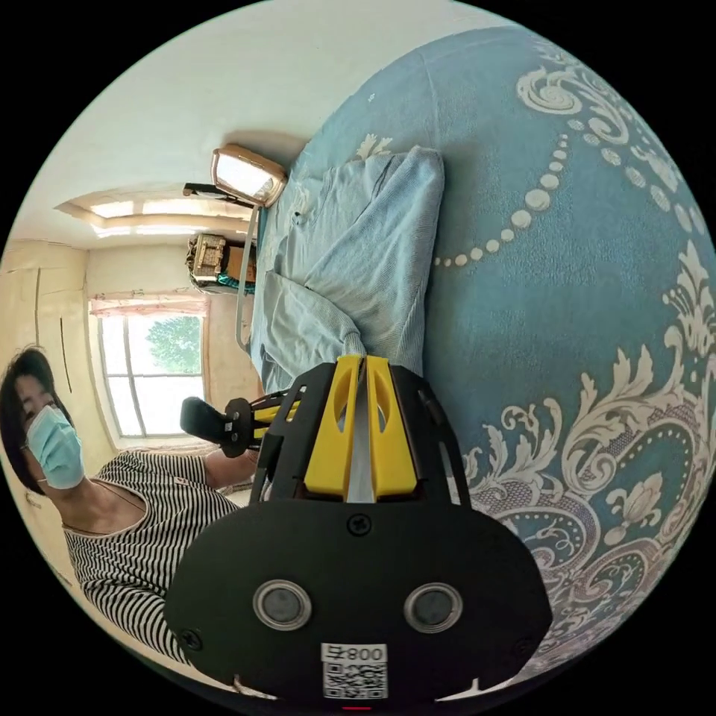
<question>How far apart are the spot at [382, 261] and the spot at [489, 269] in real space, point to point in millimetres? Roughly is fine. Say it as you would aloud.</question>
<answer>One hundred forty-nine millimetres</answer>
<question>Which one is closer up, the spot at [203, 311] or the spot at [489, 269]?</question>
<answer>The spot at [489, 269]</answer>
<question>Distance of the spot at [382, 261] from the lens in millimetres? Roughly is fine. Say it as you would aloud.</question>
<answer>Two hundred seventy millimetres</answer>
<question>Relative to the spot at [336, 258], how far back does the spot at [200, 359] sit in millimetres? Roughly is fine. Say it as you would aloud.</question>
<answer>Three thousand thirteen millimetres</answer>
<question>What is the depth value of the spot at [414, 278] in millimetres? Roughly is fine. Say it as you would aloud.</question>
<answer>Two hundred twenty millimetres</answer>
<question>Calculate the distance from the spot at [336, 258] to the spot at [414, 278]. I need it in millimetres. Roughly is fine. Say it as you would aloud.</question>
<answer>Two hundred eighteen millimetres</answer>
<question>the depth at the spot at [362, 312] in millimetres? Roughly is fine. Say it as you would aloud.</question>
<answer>Three hundred ten millimetres</answer>
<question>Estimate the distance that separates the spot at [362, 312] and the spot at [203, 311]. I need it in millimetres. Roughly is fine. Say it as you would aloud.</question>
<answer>Three thousand nine hundred sixty-five millimetres</answer>
